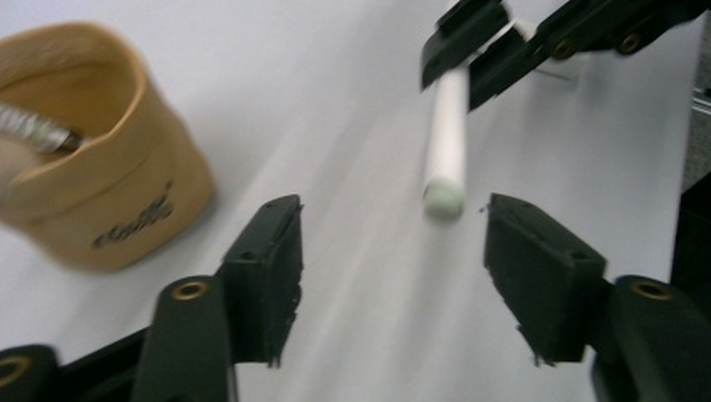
(1) If the left half of the photo were blacked out, could you still see the tan cup?
[1] no
[2] yes
Solution: 1
(2) If you covered the half of the photo that does show the tan cup, which half would stay visible, left or right?
[1] left
[2] right
Solution: 2
